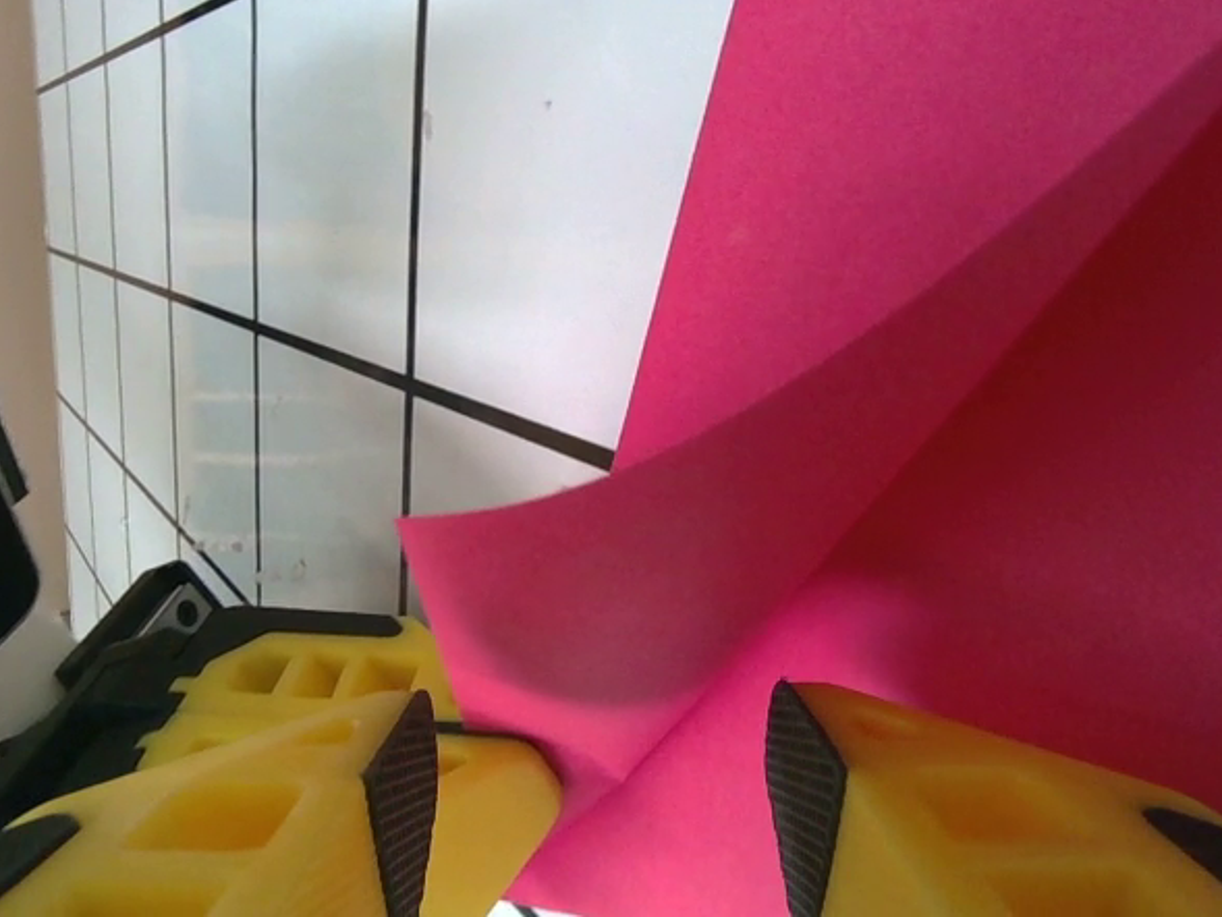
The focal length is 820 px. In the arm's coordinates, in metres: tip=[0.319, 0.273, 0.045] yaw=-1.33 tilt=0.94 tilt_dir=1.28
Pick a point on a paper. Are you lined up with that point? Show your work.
Paper: pixel (932, 459)
Going straight down, the gripper lands at: (775, 667)
Error right in the image ≈ 0.023 m
Error up in the image ≈ 0.029 m
Image right, in the arm's axes = (cos(yaw), sin(yaw)) = (cos(-1.33), sin(-1.33)) = (0.238, -0.971)
Image up, in the arm's axes = (-sin(yaw), cos(yaw)) = (0.971, 0.238)
Move = error right · image right + error up · image up = 0.023 · (0.238, -0.971) + 0.029 · (0.971, 0.238) = (0.034, -0.015) m
Target = tip + move = (0.319, 0.273) + (0.034, -0.015) = (0.353, 0.258) m
Distance to move = √(0.034² + (-0.015)²) = 0.037 m
Lined up (within 0.02 m)? 0.037 ≥ 0.02, so no
